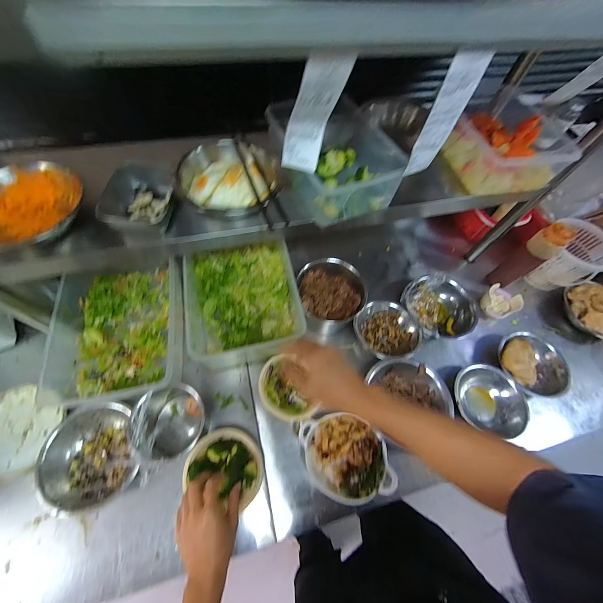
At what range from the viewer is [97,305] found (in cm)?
67.4

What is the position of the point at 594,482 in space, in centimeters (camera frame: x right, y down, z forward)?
(28.6, 17.7, 26.2)

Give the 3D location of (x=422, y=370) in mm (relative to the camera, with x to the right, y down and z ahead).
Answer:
(285, 163, 631)

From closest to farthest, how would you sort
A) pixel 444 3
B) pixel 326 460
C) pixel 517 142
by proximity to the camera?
pixel 444 3, pixel 326 460, pixel 517 142

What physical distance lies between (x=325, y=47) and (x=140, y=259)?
662 millimetres

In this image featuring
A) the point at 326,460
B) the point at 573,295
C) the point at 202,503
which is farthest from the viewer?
the point at 573,295

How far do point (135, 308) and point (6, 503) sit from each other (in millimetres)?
431

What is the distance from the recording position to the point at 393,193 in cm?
51.5

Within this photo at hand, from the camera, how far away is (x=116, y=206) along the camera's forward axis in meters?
0.440

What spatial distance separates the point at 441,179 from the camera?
0.625 m

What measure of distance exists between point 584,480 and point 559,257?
2.333 feet

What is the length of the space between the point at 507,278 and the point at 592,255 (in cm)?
24.3

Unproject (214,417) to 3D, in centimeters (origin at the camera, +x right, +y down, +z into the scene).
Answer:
(-19.5, 26.1, 60.1)

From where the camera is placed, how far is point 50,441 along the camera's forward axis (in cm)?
52.7

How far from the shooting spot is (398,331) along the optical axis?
719 mm

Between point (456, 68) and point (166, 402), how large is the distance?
0.755 m

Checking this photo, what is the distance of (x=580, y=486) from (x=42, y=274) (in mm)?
917

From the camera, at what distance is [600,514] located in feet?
0.759

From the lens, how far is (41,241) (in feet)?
1.376

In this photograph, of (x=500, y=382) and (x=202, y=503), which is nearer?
(x=202, y=503)

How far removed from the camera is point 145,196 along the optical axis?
488 mm

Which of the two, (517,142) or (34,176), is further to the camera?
(517,142)

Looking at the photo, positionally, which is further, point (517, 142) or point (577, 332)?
point (577, 332)
